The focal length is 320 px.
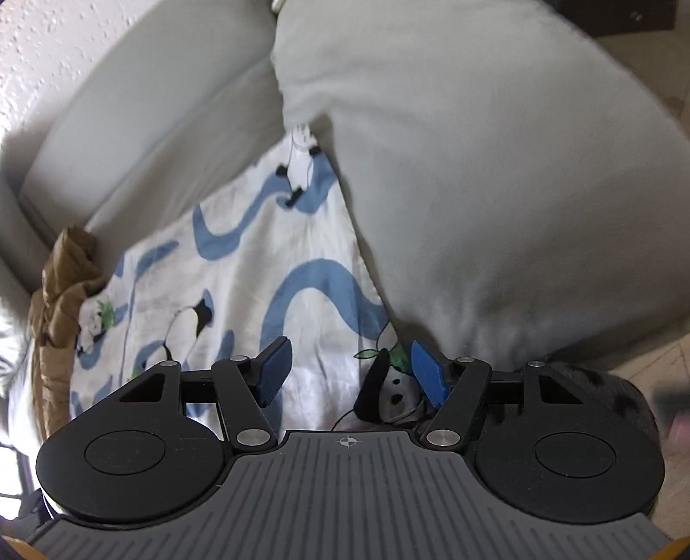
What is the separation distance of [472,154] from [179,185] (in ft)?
1.305

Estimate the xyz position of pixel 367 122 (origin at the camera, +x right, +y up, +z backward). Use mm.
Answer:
(12, 121, -234)

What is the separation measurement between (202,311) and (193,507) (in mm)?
247

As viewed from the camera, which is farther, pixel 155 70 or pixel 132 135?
pixel 132 135

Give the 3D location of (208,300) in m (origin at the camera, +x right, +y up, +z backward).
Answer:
(-0.127, -0.022, -0.264)

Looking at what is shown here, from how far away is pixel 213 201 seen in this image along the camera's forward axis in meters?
0.328

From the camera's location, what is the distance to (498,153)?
166 mm

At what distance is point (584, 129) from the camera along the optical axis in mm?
134

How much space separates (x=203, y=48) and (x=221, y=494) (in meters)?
0.643

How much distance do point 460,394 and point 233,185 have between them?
0.318 meters

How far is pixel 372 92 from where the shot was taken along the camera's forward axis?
233 millimetres

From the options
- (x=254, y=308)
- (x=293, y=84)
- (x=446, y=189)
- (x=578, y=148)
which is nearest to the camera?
(x=578, y=148)

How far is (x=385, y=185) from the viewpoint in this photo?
0.219 meters

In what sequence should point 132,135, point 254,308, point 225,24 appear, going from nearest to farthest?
1. point 254,308
2. point 225,24
3. point 132,135

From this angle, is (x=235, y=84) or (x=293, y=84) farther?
(x=235, y=84)

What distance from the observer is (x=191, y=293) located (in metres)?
0.281

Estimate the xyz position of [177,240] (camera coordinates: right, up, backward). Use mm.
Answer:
(-205, 40, -334)

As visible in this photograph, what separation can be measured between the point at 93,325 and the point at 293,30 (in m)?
0.517

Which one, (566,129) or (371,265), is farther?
(371,265)

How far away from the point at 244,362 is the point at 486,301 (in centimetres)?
13.1

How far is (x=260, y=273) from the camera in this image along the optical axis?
24.8cm

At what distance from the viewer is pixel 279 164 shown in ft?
0.953

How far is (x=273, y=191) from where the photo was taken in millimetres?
279
